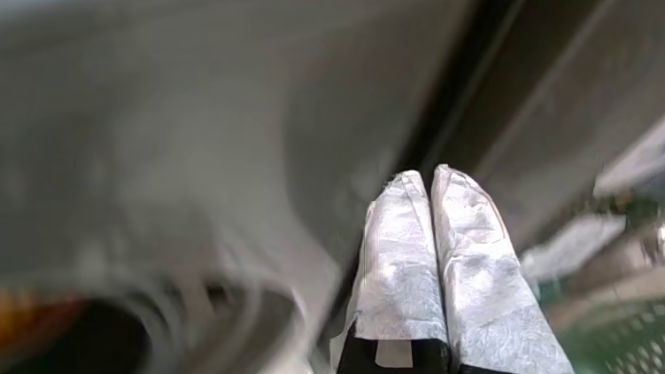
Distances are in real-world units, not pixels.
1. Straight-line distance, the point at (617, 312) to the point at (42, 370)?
0.666 m
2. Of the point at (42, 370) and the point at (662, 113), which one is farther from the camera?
the point at (42, 370)
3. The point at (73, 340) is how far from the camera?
0.556 m
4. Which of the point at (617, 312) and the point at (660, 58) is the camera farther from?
the point at (617, 312)
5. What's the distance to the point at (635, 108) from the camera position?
0.236 m
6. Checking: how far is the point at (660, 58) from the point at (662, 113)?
0.053 m
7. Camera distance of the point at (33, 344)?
0.573 m
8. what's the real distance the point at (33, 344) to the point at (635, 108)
0.570 m
